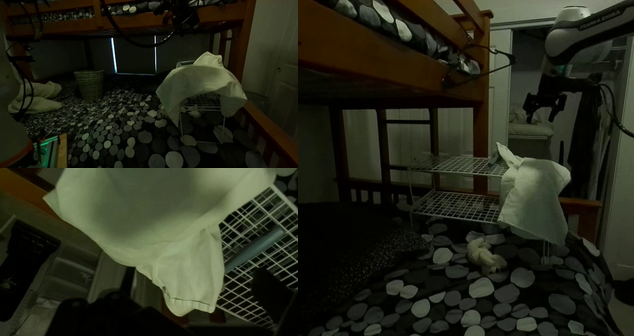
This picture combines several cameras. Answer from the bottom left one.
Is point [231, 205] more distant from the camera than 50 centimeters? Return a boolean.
false
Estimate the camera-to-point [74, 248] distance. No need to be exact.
about 193 centimeters
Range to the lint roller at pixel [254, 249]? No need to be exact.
about 34 centimeters
